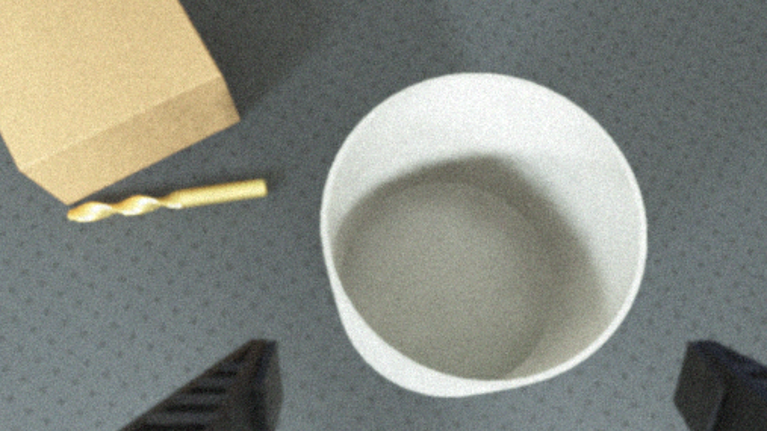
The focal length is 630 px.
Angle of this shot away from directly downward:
19°
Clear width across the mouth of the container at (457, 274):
11.1 cm
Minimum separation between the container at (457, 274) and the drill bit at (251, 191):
4.7 cm
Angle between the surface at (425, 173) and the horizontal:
89°
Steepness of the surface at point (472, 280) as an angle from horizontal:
0°
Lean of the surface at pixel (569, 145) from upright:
0°
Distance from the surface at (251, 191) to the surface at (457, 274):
11.3 cm
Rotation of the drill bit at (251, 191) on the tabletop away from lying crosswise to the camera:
10°
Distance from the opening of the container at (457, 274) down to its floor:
10.2 cm
